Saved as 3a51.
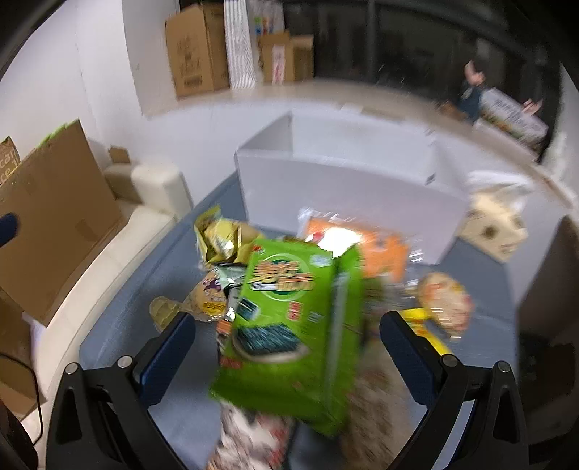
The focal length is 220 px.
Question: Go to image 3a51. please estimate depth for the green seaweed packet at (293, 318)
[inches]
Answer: 6.2

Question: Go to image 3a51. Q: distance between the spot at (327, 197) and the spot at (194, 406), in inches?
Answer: 10.6

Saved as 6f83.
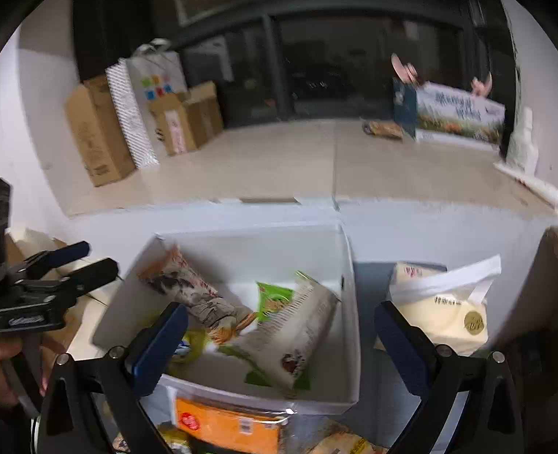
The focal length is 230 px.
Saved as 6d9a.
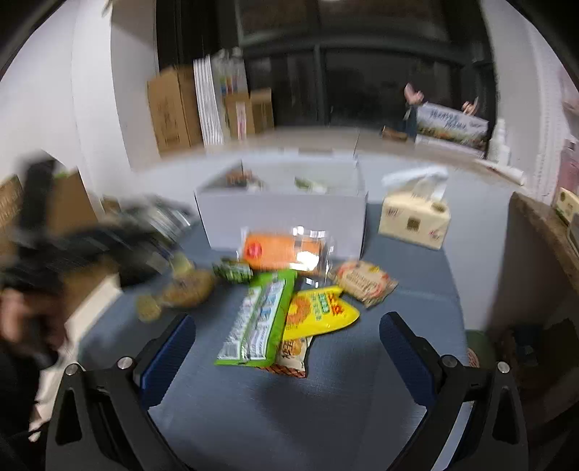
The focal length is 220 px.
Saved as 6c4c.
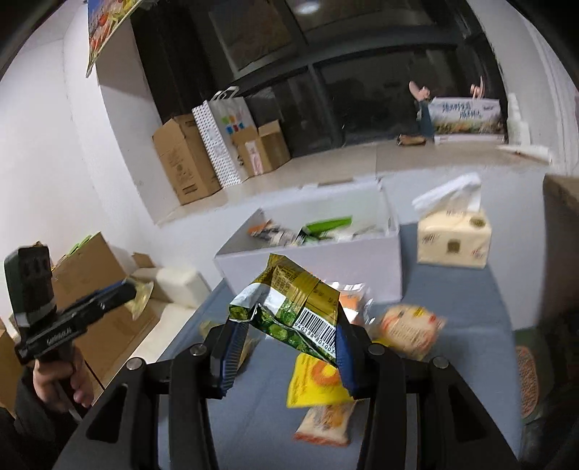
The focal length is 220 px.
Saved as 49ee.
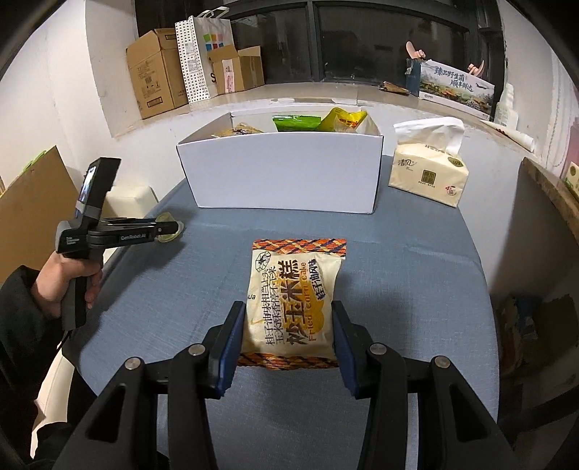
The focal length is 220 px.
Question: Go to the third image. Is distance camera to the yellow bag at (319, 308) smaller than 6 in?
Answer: no

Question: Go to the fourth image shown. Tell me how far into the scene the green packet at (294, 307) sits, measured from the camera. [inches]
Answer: 4.1

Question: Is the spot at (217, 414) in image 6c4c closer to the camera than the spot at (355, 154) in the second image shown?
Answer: yes

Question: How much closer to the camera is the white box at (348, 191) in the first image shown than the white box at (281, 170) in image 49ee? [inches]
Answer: 1.9

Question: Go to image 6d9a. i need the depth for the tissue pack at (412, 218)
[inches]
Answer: 13.9

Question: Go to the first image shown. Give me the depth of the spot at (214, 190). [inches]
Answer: 15.8

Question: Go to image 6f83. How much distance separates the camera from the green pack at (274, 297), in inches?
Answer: 12.6

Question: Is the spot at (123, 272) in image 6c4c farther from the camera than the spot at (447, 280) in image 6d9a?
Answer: yes

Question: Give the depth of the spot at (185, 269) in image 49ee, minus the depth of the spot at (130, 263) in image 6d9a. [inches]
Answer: 3.4

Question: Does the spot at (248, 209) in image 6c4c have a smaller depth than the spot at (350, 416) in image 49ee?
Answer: no

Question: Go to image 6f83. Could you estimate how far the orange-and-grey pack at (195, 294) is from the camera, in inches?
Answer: 10.9

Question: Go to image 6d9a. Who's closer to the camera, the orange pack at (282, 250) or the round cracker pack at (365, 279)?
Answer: round cracker pack

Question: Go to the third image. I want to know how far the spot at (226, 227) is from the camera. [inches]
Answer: 15.2

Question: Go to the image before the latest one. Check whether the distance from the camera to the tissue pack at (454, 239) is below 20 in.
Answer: yes

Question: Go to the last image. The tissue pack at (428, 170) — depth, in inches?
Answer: 11.3

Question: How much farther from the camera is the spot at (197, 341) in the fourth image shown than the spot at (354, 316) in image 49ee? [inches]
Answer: 6.3

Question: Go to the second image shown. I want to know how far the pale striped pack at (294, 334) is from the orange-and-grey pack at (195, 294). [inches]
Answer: 5.7

